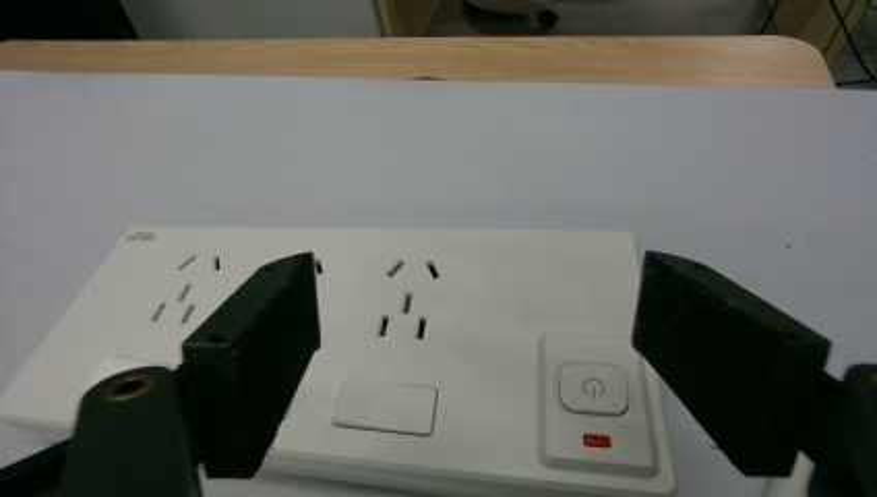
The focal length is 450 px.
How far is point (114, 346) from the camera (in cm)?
15.7
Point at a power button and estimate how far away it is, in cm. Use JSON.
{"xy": [590, 390], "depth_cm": 12.3}
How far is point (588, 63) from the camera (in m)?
0.305
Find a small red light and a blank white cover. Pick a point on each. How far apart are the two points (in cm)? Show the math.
Small red light: pixel (596, 442), depth ≈ 11.5 cm
Blank white cover: pixel (385, 406), depth ≈ 13.0 cm
Difference across the image ≈ 5.6 cm
Depth difference = 13.0 − 11.5 = 1.5 cm
Total distance = √(difference across the image² + depth difference²) = √(5.6² + 1.5²) = 5.8 cm
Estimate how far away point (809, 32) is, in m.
1.159
